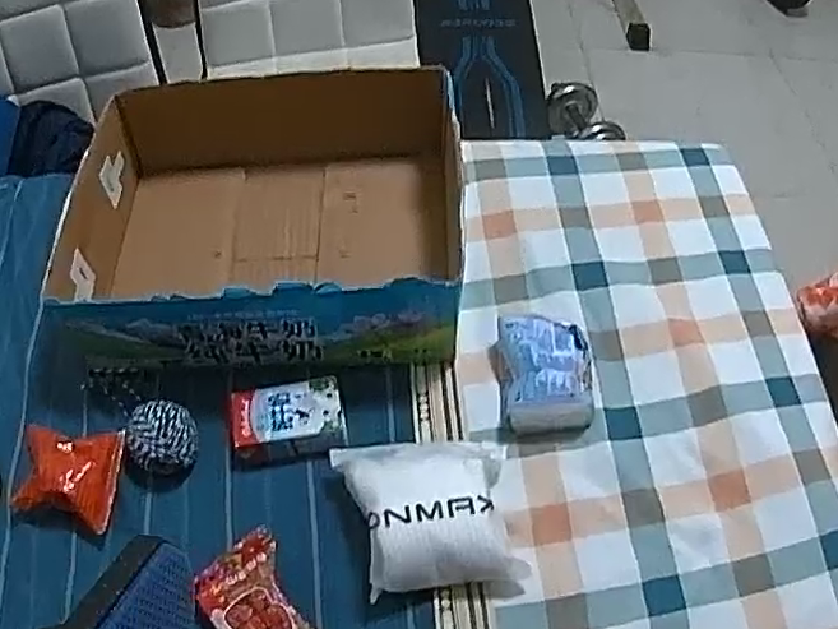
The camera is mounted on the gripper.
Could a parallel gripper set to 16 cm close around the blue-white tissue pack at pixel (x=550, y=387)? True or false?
true
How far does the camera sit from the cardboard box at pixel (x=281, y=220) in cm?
74.0 cm
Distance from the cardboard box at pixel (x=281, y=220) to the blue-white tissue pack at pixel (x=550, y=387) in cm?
32.1 cm
